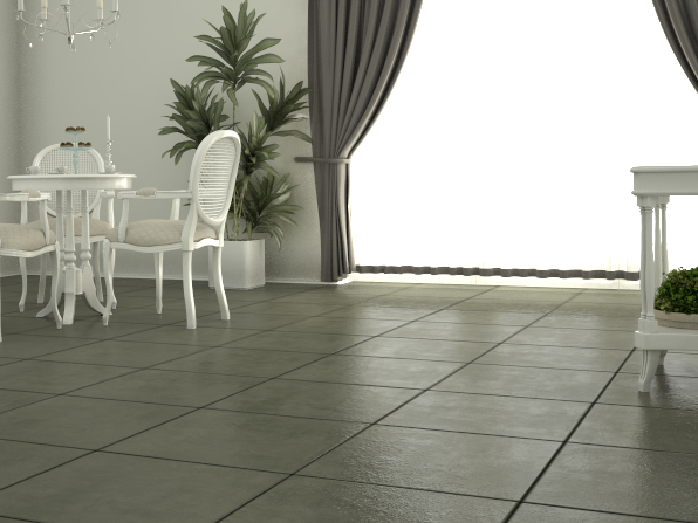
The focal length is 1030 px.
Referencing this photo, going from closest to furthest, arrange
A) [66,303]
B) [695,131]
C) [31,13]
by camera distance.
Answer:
[66,303]
[695,131]
[31,13]

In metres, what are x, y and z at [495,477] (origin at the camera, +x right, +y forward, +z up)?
(0.37, 2.73, -0.55)

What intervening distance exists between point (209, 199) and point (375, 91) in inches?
86.6

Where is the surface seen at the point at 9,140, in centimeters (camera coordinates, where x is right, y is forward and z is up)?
(-295, 875, 105)

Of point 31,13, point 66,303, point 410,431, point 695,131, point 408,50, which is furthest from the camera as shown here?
point 31,13

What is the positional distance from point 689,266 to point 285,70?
3.22 m

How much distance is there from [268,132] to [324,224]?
0.82 metres

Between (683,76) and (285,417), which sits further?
(683,76)

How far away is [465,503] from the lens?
8.23 ft

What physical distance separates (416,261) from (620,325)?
2207 millimetres

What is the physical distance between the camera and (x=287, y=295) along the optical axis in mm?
7109

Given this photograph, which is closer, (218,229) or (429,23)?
(218,229)

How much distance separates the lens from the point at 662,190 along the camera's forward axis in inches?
147

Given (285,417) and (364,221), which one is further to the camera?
(364,221)

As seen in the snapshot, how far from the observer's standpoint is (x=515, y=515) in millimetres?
2427

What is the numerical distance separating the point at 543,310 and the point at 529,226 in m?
1.22

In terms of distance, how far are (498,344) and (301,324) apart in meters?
1.17

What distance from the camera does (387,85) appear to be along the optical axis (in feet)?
24.3

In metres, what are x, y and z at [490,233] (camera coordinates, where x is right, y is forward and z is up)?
(0.98, 7.35, 0.20)

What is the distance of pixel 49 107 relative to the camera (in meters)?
8.72

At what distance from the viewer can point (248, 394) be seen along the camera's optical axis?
12.3 feet

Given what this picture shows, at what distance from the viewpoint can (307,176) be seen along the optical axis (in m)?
7.91

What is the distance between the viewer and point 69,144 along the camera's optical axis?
5.76 metres
